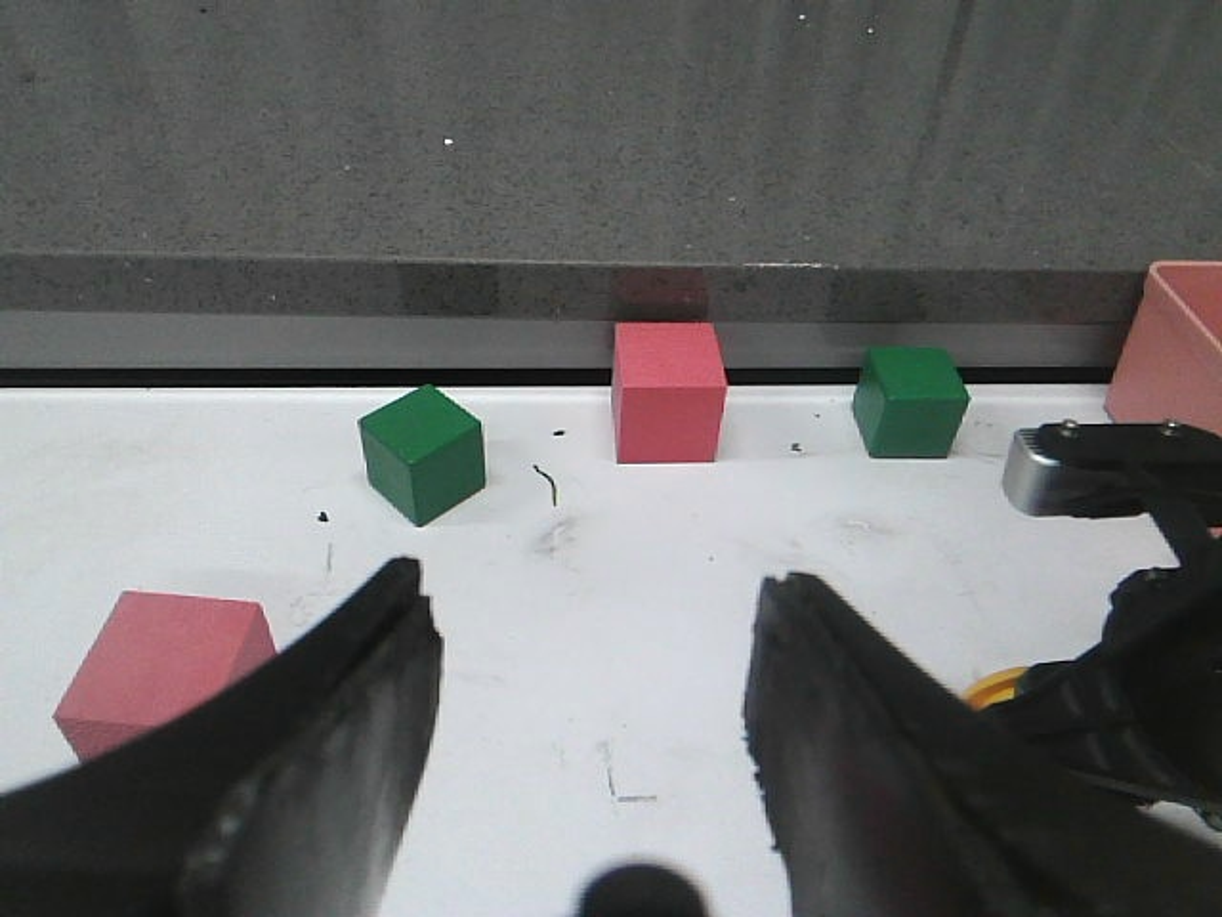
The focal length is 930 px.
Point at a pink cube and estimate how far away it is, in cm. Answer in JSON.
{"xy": [669, 383], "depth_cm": 51.4}
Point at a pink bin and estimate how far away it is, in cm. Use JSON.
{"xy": [1169, 371], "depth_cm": 53.6}
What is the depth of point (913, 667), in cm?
8.7
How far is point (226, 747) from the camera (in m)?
0.070
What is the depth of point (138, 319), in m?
0.557
